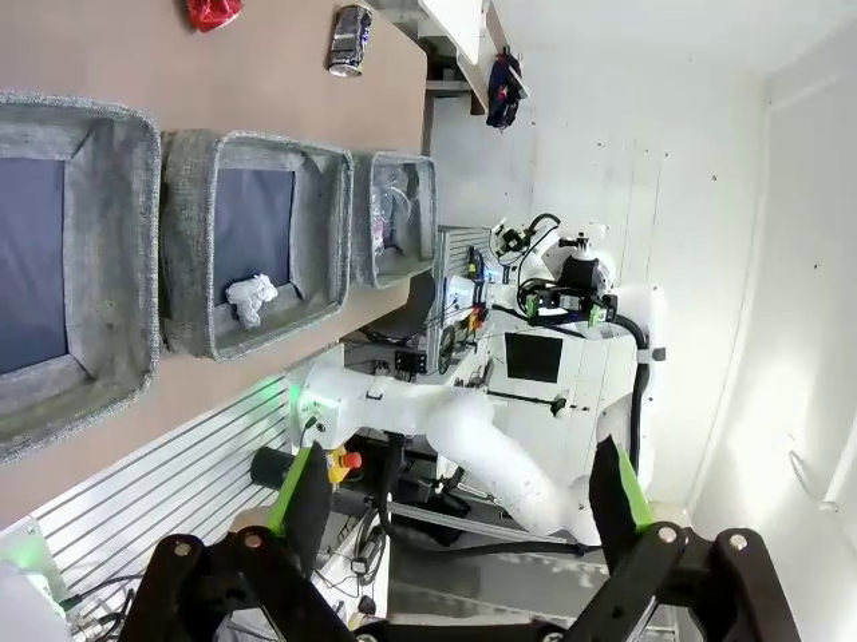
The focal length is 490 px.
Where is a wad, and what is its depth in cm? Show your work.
Pixel: (251, 293)
Edges: (234, 311), (275, 287)
Size in pixels = √((275 - 234)² + (311 - 287)²) = 48 px
Actual size ≈ 5.6 cm
Distance = focal length · actual size / size in pixels = 490 · 5.6 / 48 = 57.2 cm
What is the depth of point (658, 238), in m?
3.210
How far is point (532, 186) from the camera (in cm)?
341.4
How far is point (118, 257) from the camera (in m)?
0.334
